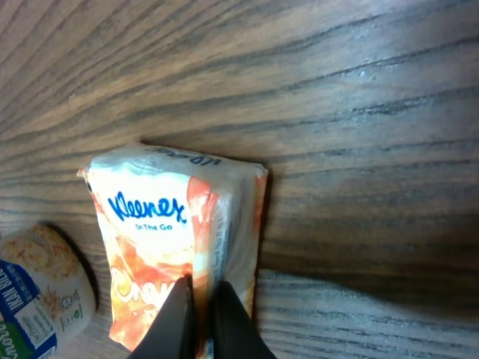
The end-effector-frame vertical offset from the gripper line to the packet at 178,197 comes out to 3.1 cm up.
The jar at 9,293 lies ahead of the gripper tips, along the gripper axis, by 3.5 cm.
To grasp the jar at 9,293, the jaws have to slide left.
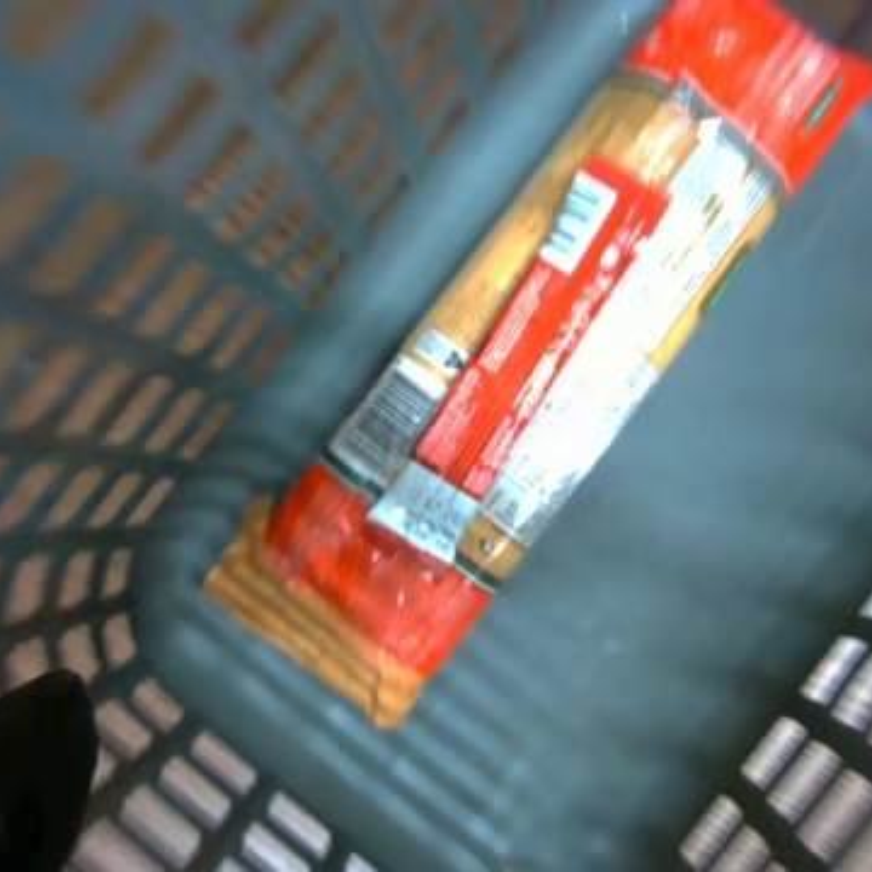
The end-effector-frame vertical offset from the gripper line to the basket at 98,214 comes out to 3.9 cm up.
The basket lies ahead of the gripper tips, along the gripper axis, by 11.7 cm.
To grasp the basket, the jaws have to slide left.
